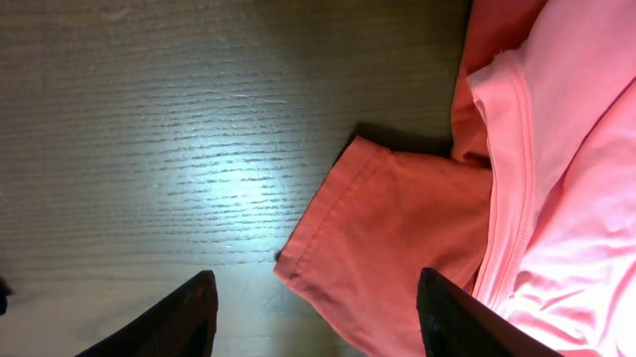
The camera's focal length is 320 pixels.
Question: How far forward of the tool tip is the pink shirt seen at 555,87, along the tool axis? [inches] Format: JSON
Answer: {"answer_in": 3.3}

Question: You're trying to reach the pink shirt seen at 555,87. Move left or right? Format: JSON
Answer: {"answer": "right"}

